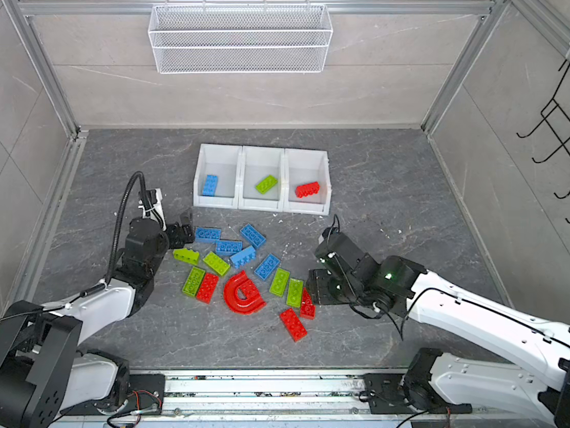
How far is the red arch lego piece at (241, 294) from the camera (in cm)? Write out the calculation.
Physical size ≈ 9.9 cm
Endpoints: (229, 276), (253, 313)
Size in the image = √((253 - 229)² + (313 - 276)²) = 44 px
Focal length ≈ 370 px
Distance = focal length × physical size / size in the image = 370 × 9.9 / 44 = 83.2 cm
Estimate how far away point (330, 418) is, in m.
0.729
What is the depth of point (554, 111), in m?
0.780
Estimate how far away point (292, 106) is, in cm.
121.3
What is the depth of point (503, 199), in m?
0.965
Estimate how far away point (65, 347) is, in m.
0.436
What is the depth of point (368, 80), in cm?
113.0
